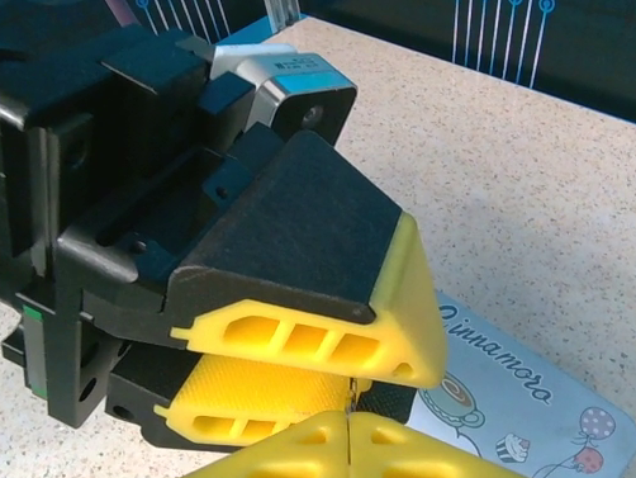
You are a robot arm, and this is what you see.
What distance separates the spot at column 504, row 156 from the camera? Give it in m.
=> Estimated at 0.488m.
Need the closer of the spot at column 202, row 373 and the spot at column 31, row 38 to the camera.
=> The spot at column 202, row 373 is closer.
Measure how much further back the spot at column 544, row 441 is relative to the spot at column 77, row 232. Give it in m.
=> Looks like 0.144m.
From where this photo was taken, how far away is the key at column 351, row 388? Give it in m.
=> Depth: 0.130m.
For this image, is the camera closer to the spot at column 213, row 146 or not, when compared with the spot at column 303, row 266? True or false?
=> false
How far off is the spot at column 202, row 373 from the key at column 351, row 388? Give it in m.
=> My estimate is 0.039m.
